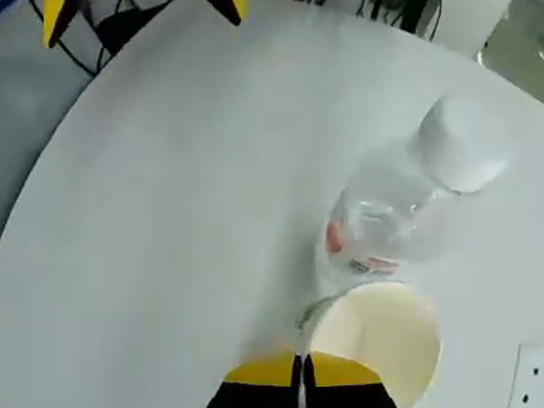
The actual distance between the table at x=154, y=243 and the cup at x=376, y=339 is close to 0.19 meters.
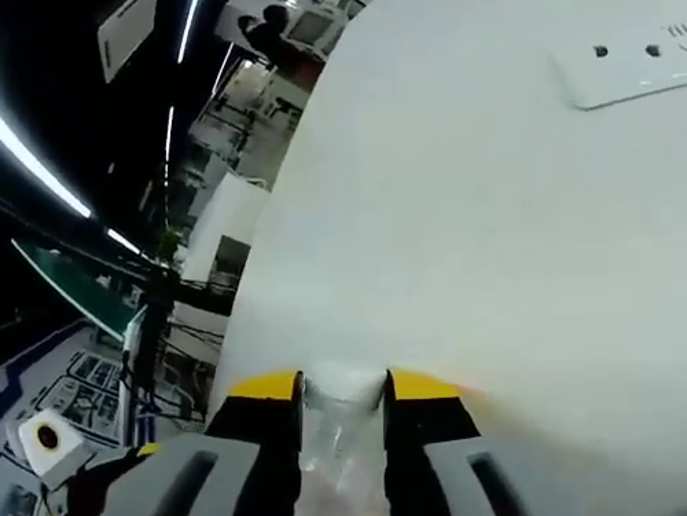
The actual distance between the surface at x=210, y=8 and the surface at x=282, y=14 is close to 3.13 meters.
